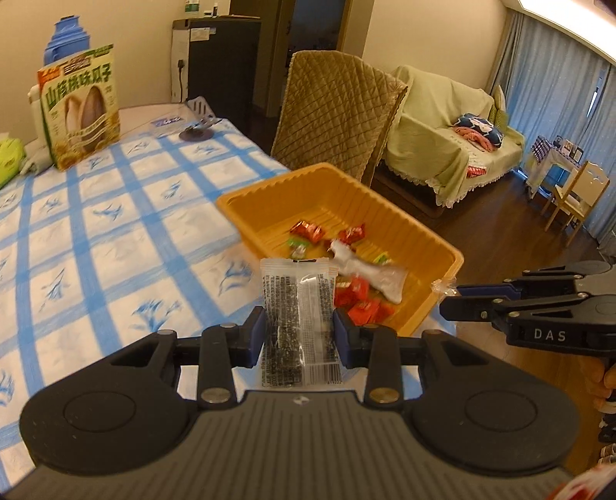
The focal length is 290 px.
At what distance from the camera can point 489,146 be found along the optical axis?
2126mm

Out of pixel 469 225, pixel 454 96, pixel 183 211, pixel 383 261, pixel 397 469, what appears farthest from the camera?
pixel 454 96

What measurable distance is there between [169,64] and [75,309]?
1.24m

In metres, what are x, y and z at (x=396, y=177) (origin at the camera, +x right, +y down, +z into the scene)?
(0.733, -0.499, 2.071)

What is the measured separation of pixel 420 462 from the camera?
0.04 m

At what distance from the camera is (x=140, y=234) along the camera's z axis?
1.234 ft

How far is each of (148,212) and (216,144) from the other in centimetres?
26.5

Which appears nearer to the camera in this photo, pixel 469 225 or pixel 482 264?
pixel 482 264

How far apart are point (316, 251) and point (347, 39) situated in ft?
6.63

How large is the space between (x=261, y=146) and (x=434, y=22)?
1.93 m

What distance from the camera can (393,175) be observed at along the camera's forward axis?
208.5 centimetres

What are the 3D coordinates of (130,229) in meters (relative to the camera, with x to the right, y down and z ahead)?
(-0.256, -0.021, 0.380)

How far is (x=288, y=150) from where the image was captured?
1.06m

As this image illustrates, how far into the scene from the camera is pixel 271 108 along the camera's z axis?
2.81 meters

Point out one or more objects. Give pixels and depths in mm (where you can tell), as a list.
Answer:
- green-and-yellow snack box [82,119]: 453 mm
- orange basket [428,305]: 283 mm
- clear packet [298,319]
- quilted cover [339,112]: 861 mm
- draped sofa [442,142]: 1586 mm
- crumpled silver packet [379,275]: 360 mm

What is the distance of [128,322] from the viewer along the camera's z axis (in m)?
0.28

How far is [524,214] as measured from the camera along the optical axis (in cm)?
237.2

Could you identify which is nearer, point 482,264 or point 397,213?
point 397,213
